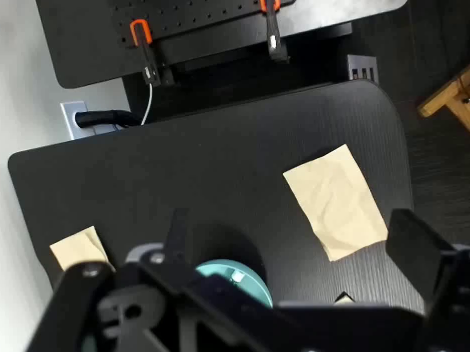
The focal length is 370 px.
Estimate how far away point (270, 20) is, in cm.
57.7
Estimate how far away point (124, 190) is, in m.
0.654
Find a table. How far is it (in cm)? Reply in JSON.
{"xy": [137, 174], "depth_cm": 64.3}
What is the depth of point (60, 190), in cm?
68.0
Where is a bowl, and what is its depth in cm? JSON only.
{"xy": [256, 286], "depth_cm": 63.0}
